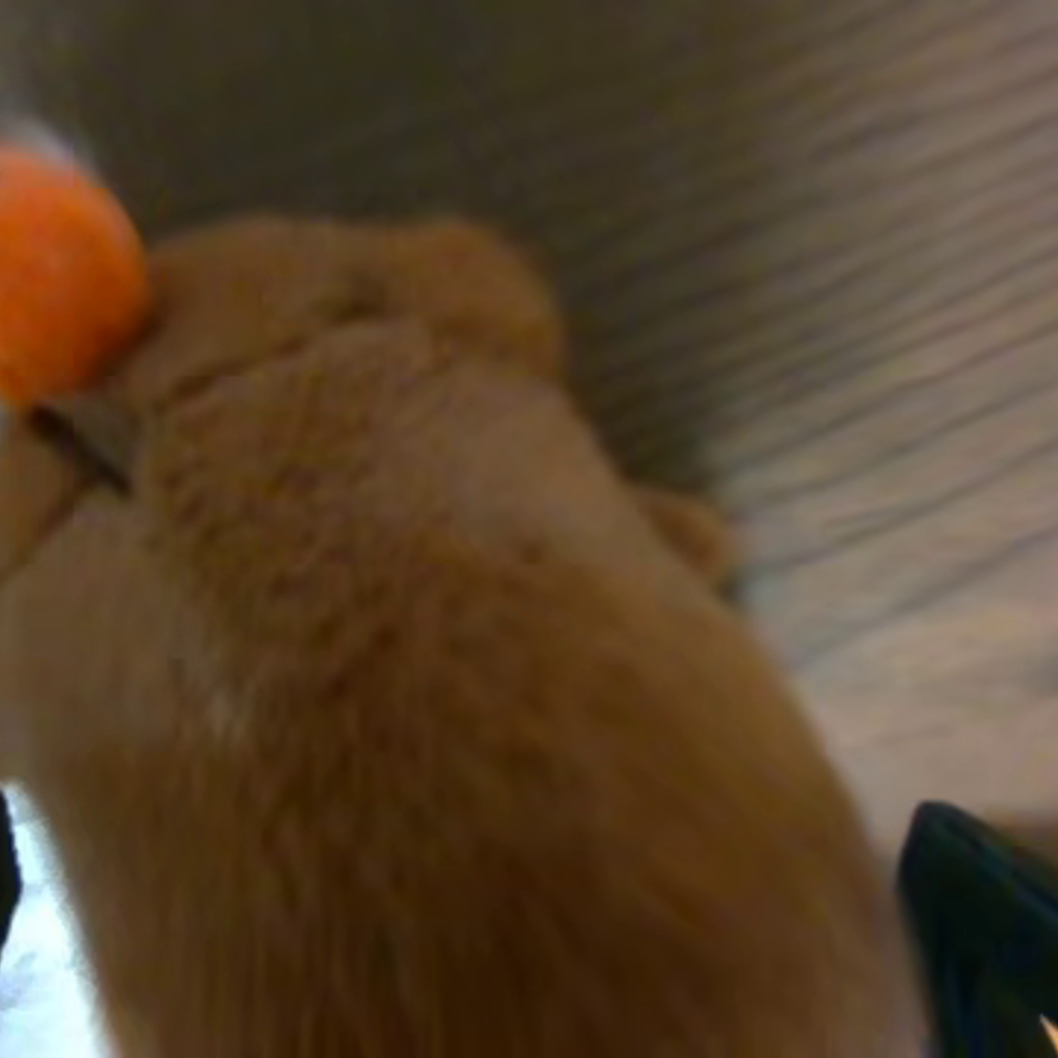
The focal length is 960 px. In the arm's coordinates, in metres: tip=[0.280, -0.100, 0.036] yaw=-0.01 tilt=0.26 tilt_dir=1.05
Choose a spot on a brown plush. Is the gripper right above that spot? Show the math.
Brown plush: pixel (362, 680)
Going straight down, the gripper lands at: (438, 875)
Gap right in the image ≈ -0.007 m
Gap up in the image ≈ 0.024 m
Image right, in the arm's axes = (cos(yaw), sin(yaw)) = (cos(-0.01), sin(-0.01)) = (1.000, -0.010)
Image up, in the arm's axes = (-sin(yaw), cos(yaw)) = (0.010, 1.000)
Move = gap right × image right + gap up × image up = -0.007 × (1.000, -0.010) + 0.024 × (0.010, 1.000) = (-0.007, 0.024) m
Goal = tip + move = (0.280, -0.100) + (-0.007, 0.024) = (0.273, -0.076) m
Distance to move = √((-0.007)² + 0.024²) = 0.025 m
Lined up (within 0.02 m)? 0.025 ≥ 0.02, so no
